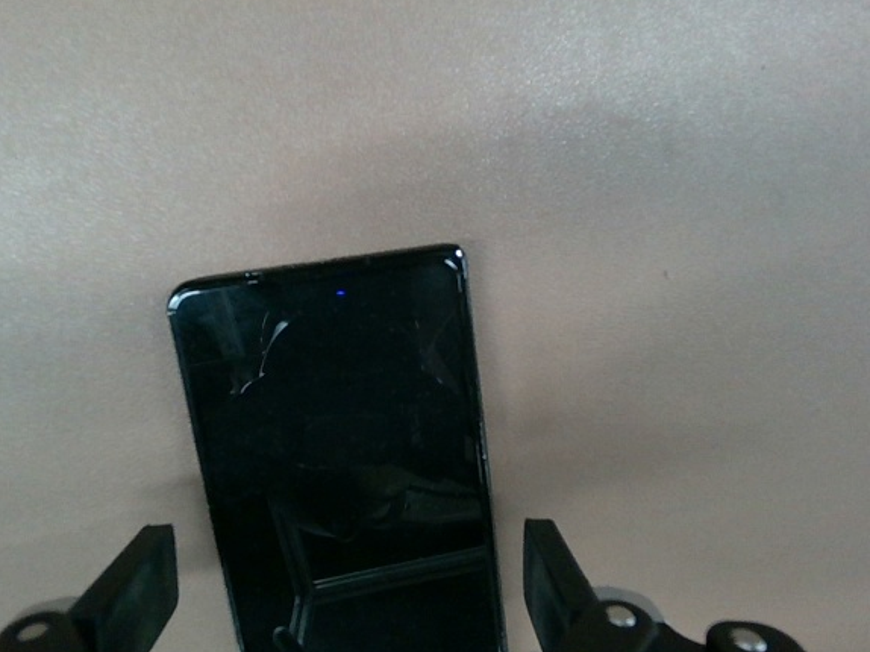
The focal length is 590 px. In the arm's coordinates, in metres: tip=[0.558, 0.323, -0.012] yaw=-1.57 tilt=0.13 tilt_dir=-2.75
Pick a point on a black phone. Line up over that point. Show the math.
Black phone: at (332, 379)
Where the gripper would land: (352, 533)
Gap right in the image ≈ -0.003 m
Gap up in the image ≈ 0.050 m
Image right, in the arm's axes = (cos(yaw), sin(yaw)) = (cos(-1.57), sin(-1.57)) = (0.001, -1.000)
Image up, in the arm's axes = (-sin(yaw), cos(yaw)) = (1.000, 0.001)
Move = gap right * image right + gap up * image up = -0.003 * (0.001, -1.000) + 0.050 * (1.000, 0.001) = (0.050, 0.003) m
Target = tip + move = (0.558, 0.323) + (0.050, 0.003) = (0.608, 0.326) m
Distance to move = sqrt(0.050^2 + 0.003^2) = 0.050 m
Lined up already (within 0.02 m)? 0.050 >= 0.02, so no
